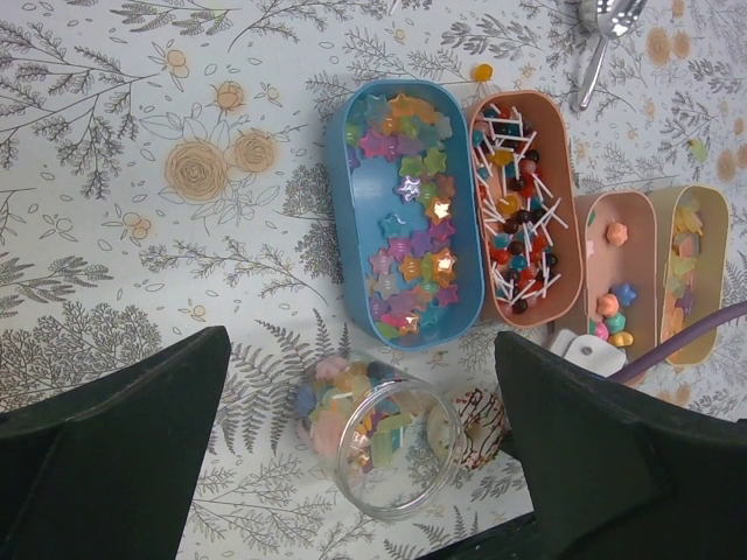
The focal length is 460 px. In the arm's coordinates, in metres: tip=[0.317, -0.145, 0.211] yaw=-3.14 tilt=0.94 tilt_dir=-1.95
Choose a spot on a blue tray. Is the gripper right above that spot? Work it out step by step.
Blue tray: pixel (364, 197)
Spot straight below the gripper: (239, 301)
Error right in the picture: about 0.092 m
Error up in the picture: about 0.077 m
Picture right, in the arm's axes = (cos(yaw), sin(yaw)) = (cos(-3.14), sin(-3.14)) = (-1.000, -0.002)
Picture up, in the arm's axes = (-sin(yaw), cos(yaw)) = (0.002, -1.000)
Move = error right * picture right + error up * picture up = 0.092 * (-1.000, -0.002) + 0.077 * (0.002, -1.000) = (-0.092, -0.077) m
New position = tip + move = (0.317, -0.145) + (-0.092, -0.077) = (0.225, -0.222) m
Length of the move = sqrt((-0.092)^2 + (-0.077)^2) = 0.120 m
Lined up (within 0.02 m)? 0.120 >= 0.02, so no
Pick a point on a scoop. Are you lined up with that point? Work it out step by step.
Scoop: pixel (611, 18)
Spot straight below the gripper: (239, 301)
Error right in the picture: about 0.332 m
Error up in the picture: about 0.259 m
Picture right, in the arm's axes = (cos(yaw), sin(yaw)) = (cos(-3.14), sin(-3.14)) = (-1.000, -0.002)
Picture up, in the arm's axes = (-sin(yaw), cos(yaw)) = (0.002, -1.000)
Move = error right * picture right + error up * picture up = 0.332 * (-1.000, -0.002) + 0.259 * (0.002, -1.000) = (-0.331, -0.260) m
New position = tip + move = (0.317, -0.145) + (-0.331, -0.260) = (-0.014, -0.405) m
Length of the move = sqrt((-0.331)^2 + (-0.260)^2) = 0.421 m
Lined up (within 0.02 m)? 0.421 >= 0.02, so no
